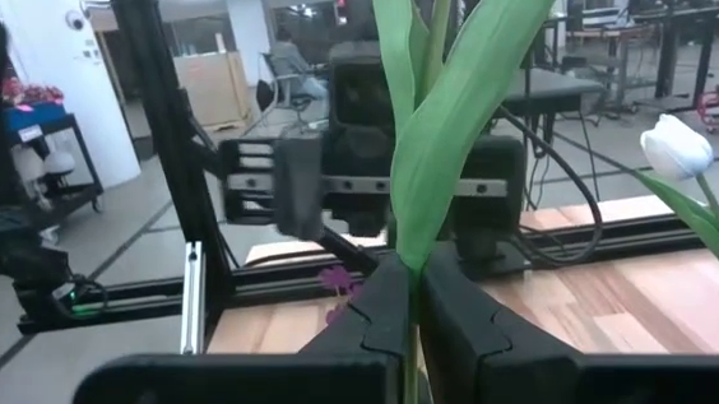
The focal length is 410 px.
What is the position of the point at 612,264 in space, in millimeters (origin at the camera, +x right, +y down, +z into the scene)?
(342, 84, 544)

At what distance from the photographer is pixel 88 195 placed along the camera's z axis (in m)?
3.38

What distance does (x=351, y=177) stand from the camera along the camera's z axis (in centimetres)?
25.2

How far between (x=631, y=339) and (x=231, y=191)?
425mm

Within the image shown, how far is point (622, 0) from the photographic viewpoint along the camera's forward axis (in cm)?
380.6

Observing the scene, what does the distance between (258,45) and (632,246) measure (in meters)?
4.33

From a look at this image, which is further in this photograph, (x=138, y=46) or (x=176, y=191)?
(x=176, y=191)

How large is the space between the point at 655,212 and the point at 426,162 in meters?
0.70

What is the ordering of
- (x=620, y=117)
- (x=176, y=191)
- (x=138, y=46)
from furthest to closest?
(x=620, y=117) > (x=176, y=191) > (x=138, y=46)

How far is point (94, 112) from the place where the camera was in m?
3.68

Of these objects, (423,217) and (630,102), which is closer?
(423,217)

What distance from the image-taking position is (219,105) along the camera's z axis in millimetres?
4604

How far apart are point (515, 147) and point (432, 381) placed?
0.18 m

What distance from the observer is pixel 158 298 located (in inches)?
22.82

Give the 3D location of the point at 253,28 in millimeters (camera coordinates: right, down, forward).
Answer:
(-1083, -1770, 4206)

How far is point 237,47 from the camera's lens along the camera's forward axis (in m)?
4.32

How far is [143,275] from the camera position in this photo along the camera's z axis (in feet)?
7.82
